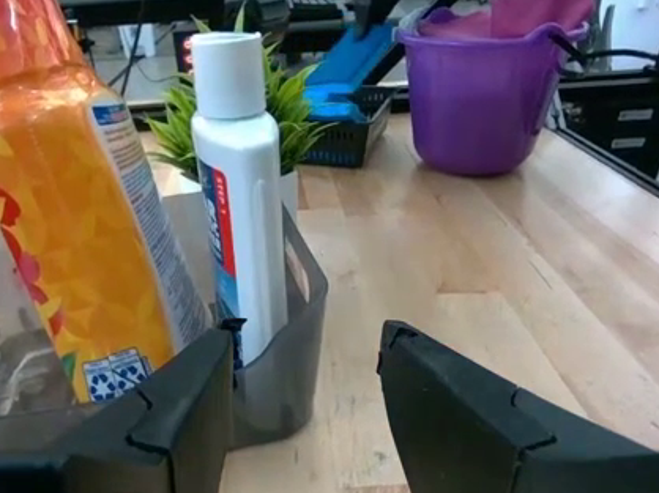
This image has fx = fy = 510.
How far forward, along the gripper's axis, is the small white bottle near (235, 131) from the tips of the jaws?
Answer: approximately 4 inches
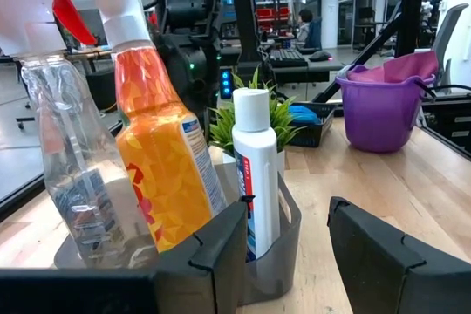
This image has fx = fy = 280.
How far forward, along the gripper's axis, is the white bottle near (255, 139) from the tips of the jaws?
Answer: approximately 4 inches
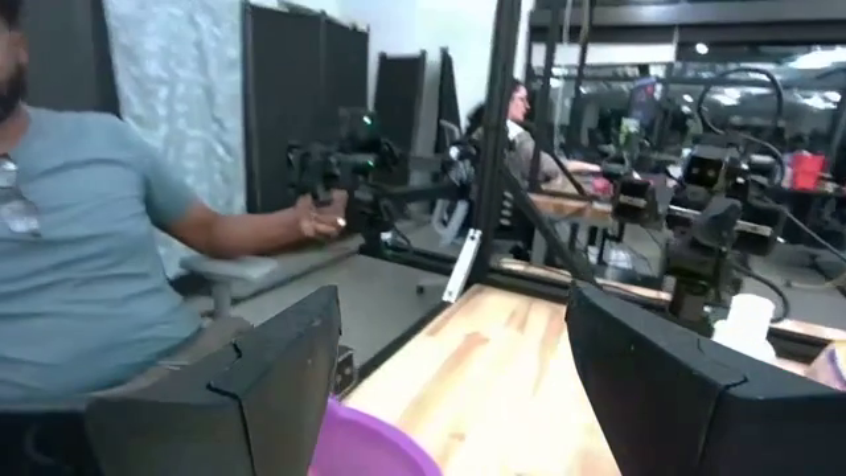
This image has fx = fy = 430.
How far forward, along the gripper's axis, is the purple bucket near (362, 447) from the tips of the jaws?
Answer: approximately 4 inches
